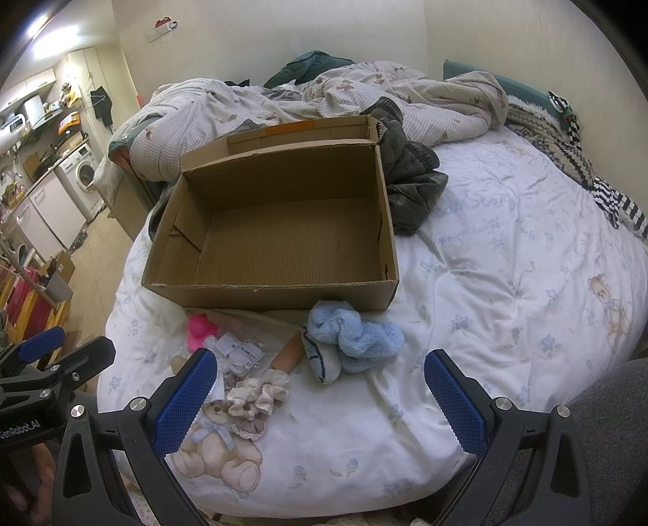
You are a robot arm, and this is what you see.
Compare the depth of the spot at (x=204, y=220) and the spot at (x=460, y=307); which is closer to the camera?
spot at (x=460, y=307)
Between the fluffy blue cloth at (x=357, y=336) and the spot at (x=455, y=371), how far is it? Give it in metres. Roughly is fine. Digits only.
0.12
